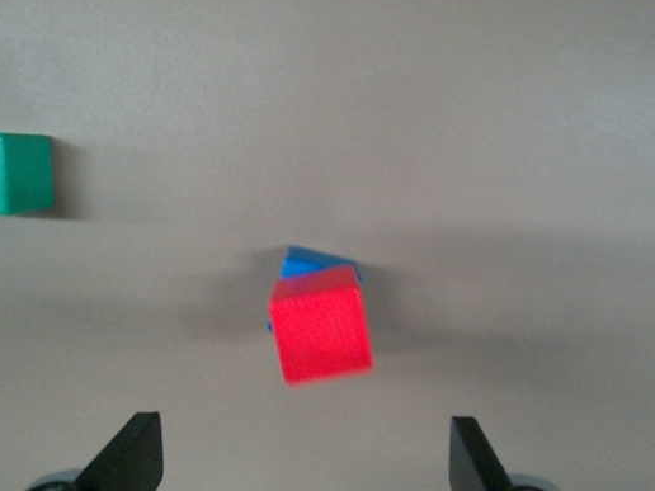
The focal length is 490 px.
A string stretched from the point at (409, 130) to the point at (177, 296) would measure 20.5cm.
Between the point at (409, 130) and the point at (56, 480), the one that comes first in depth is the point at (56, 480).
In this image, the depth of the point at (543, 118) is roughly 33.4cm.
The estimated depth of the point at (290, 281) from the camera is 29.8cm.
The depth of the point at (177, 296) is 36.3cm.
